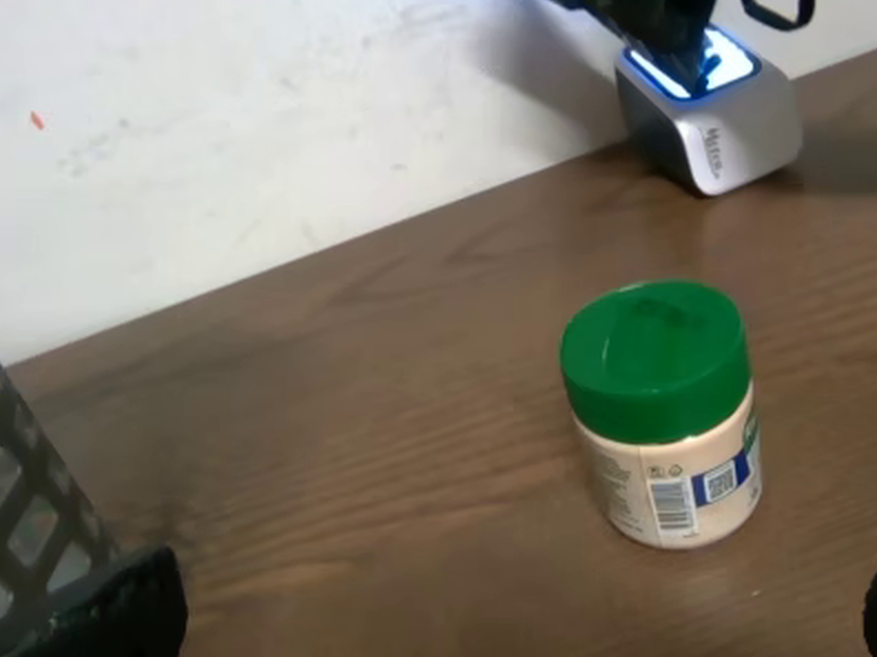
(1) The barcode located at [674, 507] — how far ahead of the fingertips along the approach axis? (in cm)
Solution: About 13.6 centimeters.
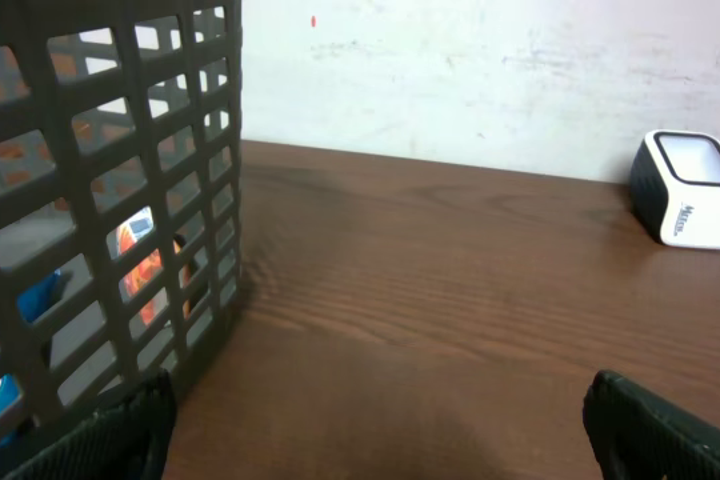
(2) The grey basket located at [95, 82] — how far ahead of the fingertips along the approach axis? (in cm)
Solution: About 7.9 centimeters.
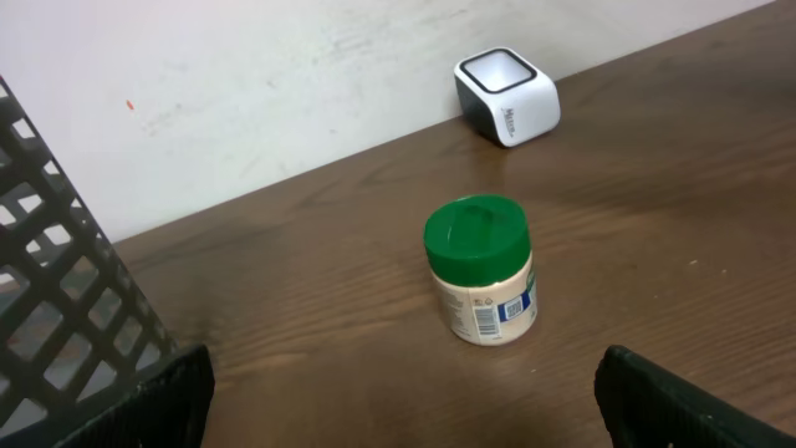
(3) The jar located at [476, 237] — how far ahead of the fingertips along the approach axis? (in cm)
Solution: About 14.8 centimeters.
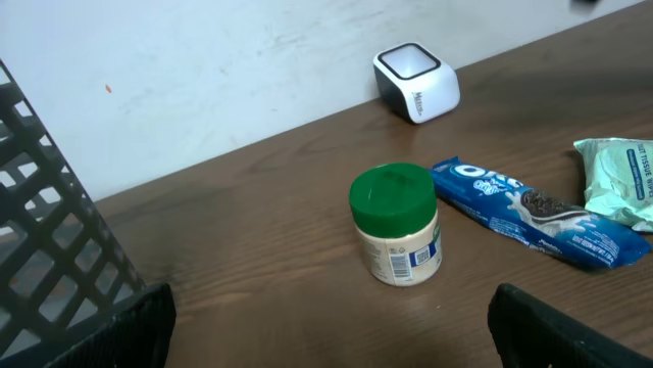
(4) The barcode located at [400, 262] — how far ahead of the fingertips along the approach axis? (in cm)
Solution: About 13.4 centimeters.
